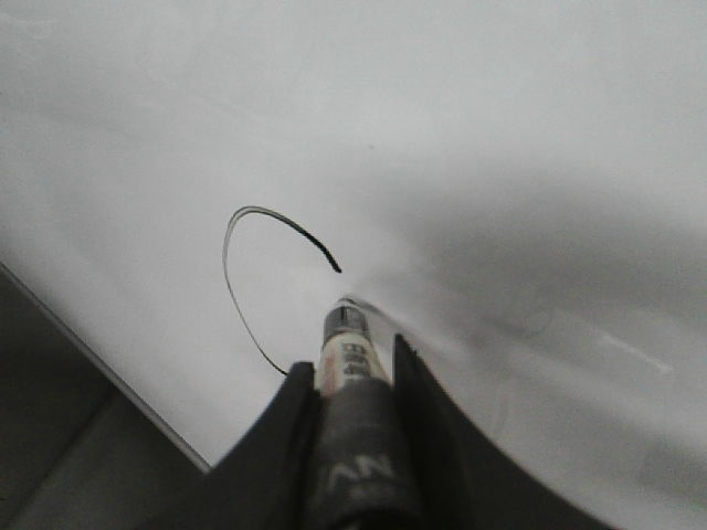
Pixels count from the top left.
The camera sees point (620, 298) at a depth of one hundred twenty-seven millimetres.
The camera sees point (539, 261) at a depth of one hundred thirty-six millimetres.
The camera sees point (558, 378) at a depth of one hundred fifty millimetres.
